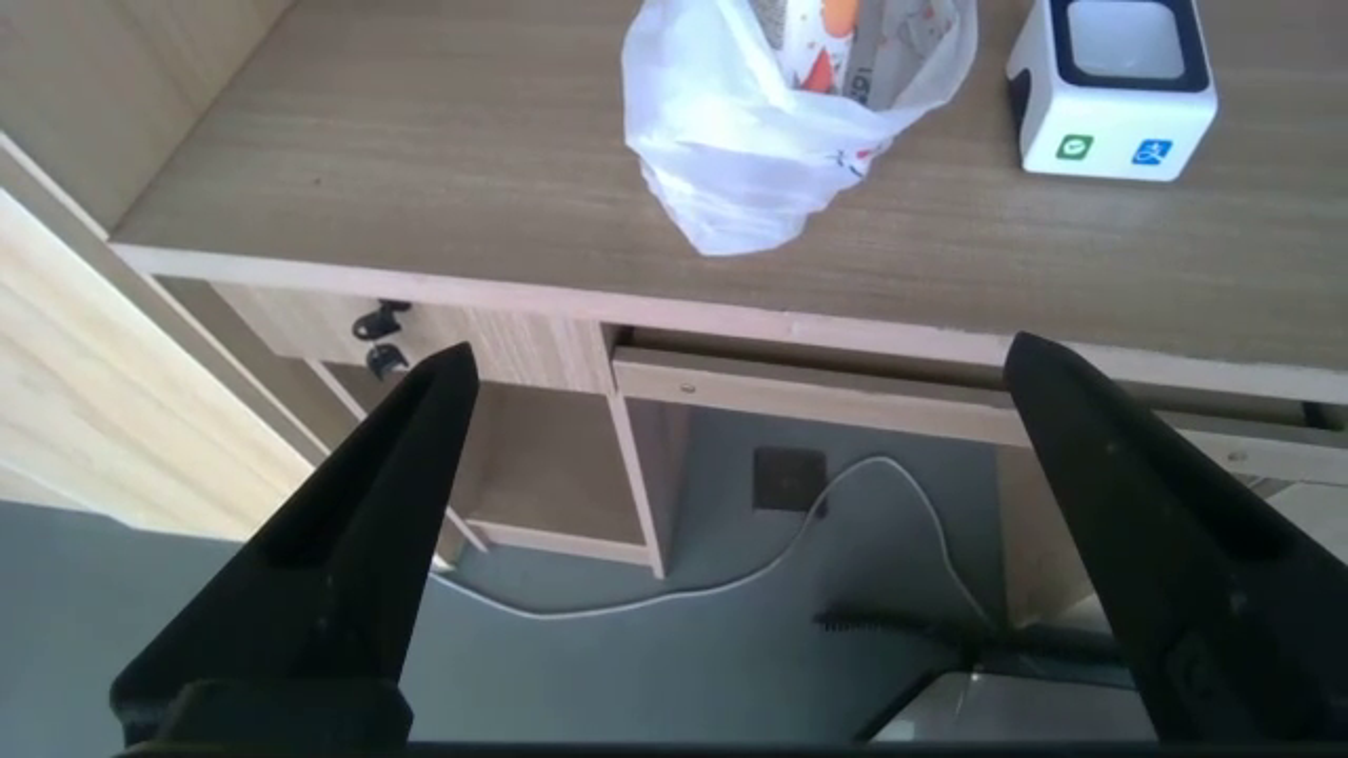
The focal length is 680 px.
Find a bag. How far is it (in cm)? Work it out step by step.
Location: (736, 146)
Opposite edges: (624, 128), (908, 128)
Size in pixels = 908 - 624 = 284 px
Real size ~ 15.7 cm
Distance from the camera = focal length * real size / size in pixels = 680 * 15.7 / 284 = 37.6 cm
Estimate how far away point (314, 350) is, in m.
0.561
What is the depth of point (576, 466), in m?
1.003
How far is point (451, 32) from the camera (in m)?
0.556
